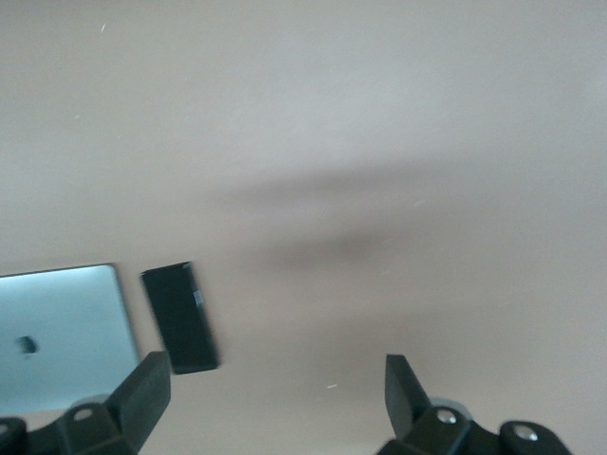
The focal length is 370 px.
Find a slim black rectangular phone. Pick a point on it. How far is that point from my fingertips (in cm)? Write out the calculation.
Where the fingertips would meet: pixel (281, 362), depth ≈ 16.4 cm
Slim black rectangular phone: pixel (180, 317), depth ≈ 50.6 cm
Forward = object depth − fingertip depth = 50.6 − 16.4 = 34.2 cm
Right of the fingertips ≈ -16.2 cm
Down from the fingertips ≈ 6.2 cm
Total distance = √(forward² + right² + down²) = √(34.2² + (-16.2)² + 6.2²) = 38.3 cm
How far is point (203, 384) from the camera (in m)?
0.534
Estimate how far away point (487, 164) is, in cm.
44.4
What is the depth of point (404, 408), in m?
0.118
